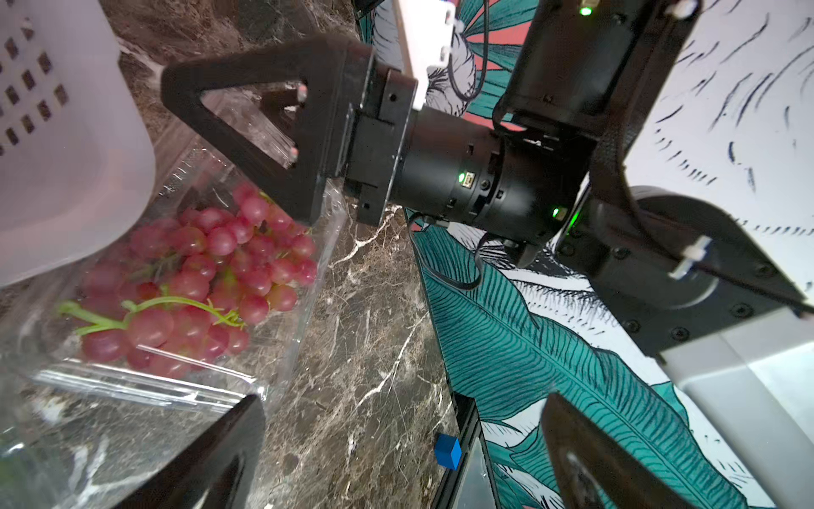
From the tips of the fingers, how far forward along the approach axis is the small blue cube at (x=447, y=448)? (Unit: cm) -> 20.5 cm
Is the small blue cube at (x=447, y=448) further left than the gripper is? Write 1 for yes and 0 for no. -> 0
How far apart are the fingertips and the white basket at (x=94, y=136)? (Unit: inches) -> 6.0 in
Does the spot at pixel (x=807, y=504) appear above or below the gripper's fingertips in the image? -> below
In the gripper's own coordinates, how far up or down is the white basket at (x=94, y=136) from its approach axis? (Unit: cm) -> up 7.4 cm
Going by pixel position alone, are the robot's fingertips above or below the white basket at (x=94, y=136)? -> below
